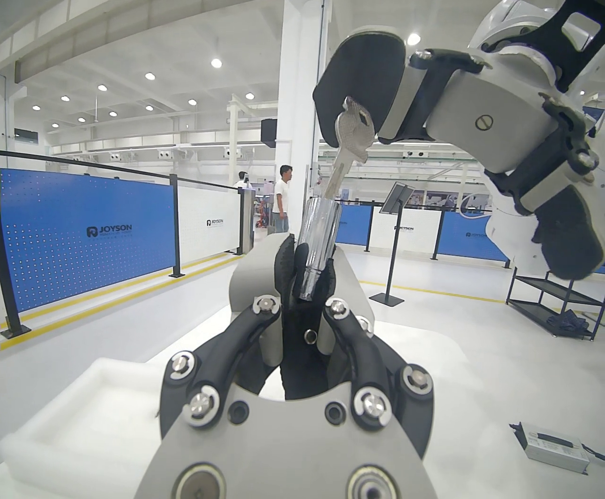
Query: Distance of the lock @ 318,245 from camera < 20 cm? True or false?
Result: True.
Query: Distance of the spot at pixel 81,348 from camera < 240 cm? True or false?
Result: True.
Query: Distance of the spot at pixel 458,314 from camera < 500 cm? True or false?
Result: True.
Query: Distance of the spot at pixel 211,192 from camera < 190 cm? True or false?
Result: False.
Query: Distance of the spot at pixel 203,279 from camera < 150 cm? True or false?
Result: False.
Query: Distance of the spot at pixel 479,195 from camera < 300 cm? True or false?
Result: False.
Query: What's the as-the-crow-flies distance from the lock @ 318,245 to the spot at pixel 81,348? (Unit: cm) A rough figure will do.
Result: Somewhere around 189 cm.
